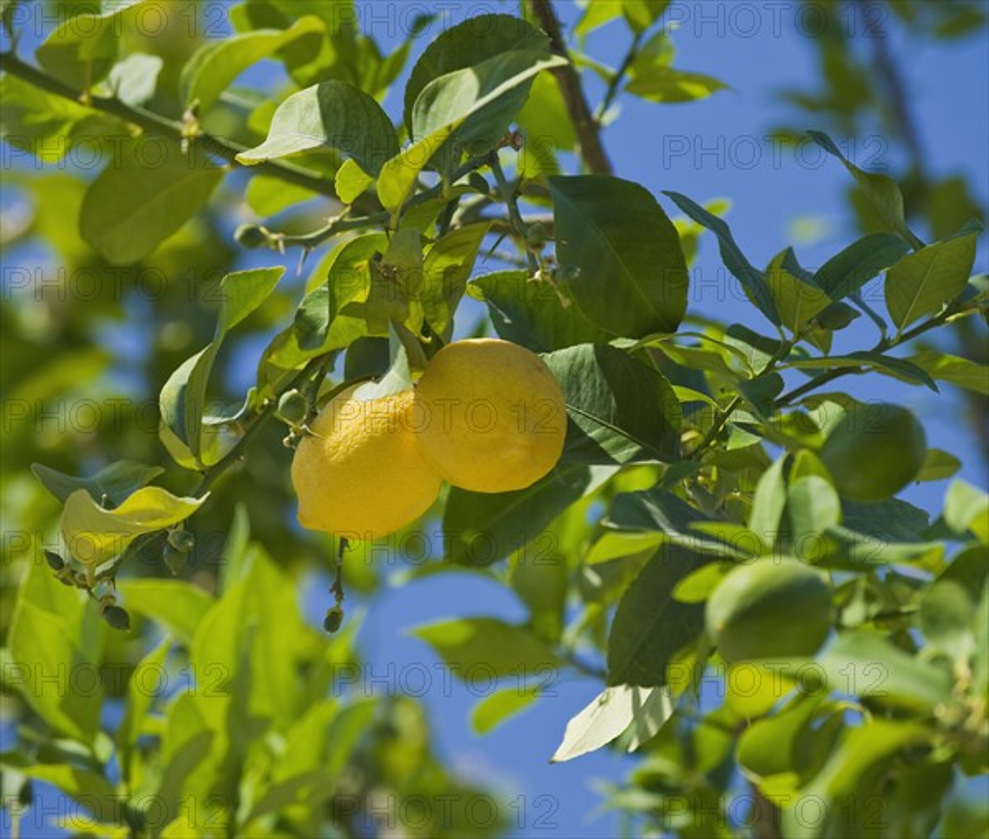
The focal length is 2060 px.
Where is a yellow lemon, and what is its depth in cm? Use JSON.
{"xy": [363, 468], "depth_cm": 93.6}
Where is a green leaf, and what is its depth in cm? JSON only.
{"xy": [201, 363], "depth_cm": 94.1}
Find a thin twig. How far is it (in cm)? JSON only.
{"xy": [256, 427], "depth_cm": 96.8}
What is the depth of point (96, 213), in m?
1.263
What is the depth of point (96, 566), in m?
0.943
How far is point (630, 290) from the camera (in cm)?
96.9
